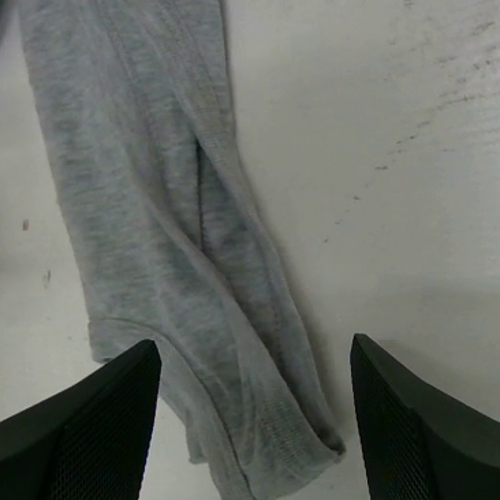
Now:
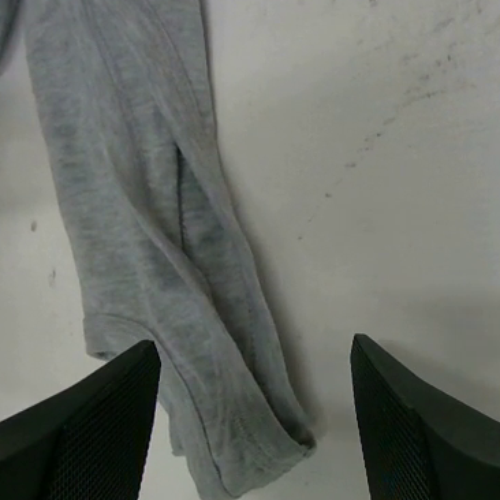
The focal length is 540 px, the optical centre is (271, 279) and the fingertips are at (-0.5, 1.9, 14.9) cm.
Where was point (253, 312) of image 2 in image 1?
[280, 317]
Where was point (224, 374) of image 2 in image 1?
[252, 381]
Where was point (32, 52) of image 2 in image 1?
[29, 41]
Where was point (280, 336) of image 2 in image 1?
[310, 342]
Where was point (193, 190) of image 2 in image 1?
[213, 191]
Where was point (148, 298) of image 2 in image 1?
[163, 302]
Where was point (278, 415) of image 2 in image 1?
[310, 422]
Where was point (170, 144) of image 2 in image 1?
[190, 142]
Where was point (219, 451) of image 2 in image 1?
[247, 459]
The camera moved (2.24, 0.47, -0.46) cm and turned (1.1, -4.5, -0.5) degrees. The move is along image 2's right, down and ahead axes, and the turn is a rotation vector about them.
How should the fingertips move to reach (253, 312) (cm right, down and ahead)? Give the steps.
Same point in image 1: (280, 317)
Lens distortion: small
With the camera's turn undone = (280, 317) rotated by (-1.1, 4.5, 0.5) degrees = (322, 328)
Disparity in x = 322 − 253 = 69 px
Pixels from centre = 322 − 271 = 51 px
Depth = (focal length × move right − pixels from centre × move ahead) ÷ disparity = (540 × 2.24 − 51 × (-0.46)) ÷ 69 = (1209.6 − (-23.46)) ÷ 69 = 1233.06 ÷ 69 = 17.9 cm
Right of the camera = (x − centre x) × depth ÷ focal length = (253 − 271) × 17.9 ÷ 540 = -0.6 cm
Down from the camera = (y − centre y) × depth ÷ focal length = (312 − 279) × 17.9 ÷ 540 = 1.1 cm
Offset = (right, down, depth) − fingertips = (-0.6, 1.1, 17.9) − (-0.5, 1.9, 14.9) = (-0.1, -0.8, 3.0) cm
Is that point where the fingertips would close? no
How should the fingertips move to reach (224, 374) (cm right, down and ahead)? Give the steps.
Same point in image 1: (252, 381)
Lens distortion: small
With the camera's turn undone = (252, 381) rotated by (-1.1, 4.5, 0.5) degrees = (294, 392)
Disparity in x = 294 − 224 = 70 px
Pixels from centre = 294 − 271 = 23 px
Depth = (focal length × move right − pixels from centre × move ahead) ÷ disparity = (540 × 2.24 − 23 × (-0.46)) ÷ 70 = (1209.6 − (-10.58)) ÷ 70 = 1220.18 ÷ 70 = 17.4 cm
Right of the camera = (x − centre x) × depth ÷ focal length = (224 − 271) × 17.4 ÷ 540 = -1.5 cm
Down from the camera = (y − centre y) × depth ÷ focal length = (374 − 279) × 17.4 ÷ 540 = 3.1 cm
Offset = (right, down, depth) − fingertips = (-1.5, 3.1, 17.4) − (-0.5, 1.9, 14.9) = (-1.0, 1.2, 2.5) cm
Is that point where the fingertips would close? no
